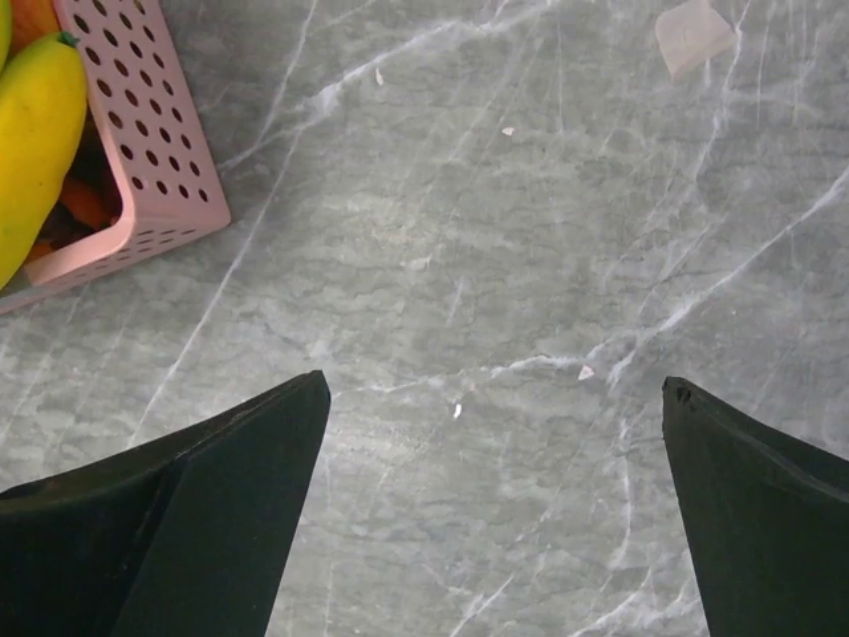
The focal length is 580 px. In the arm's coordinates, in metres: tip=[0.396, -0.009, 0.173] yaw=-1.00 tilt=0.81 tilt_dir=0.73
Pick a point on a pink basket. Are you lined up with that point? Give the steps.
Pink basket: pixel (139, 100)
Spot straight below the gripper: (551, 329)
Error right in the image ≈ -0.194 m
Error up in the image ≈ 0.114 m
Image right, in the arm's axes = (cos(yaw), sin(yaw)) = (cos(-1.00), sin(-1.00)) = (0.540, -0.841)
Image up, in the arm's axes = (-sin(yaw), cos(yaw)) = (0.841, 0.540)
Move = error right * image right + error up * image up = -0.194 * (0.540, -0.841) + 0.114 * (0.841, 0.540) = (-0.009, 0.225) m
Goal = tip + move = (0.396, -0.009) + (-0.009, 0.225) = (0.387, 0.216) m
Distance to move = sqrt((-0.009)^2 + 0.225^2) = 0.225 m
Lined up (within 0.02 m)? 0.225 >= 0.02, so no
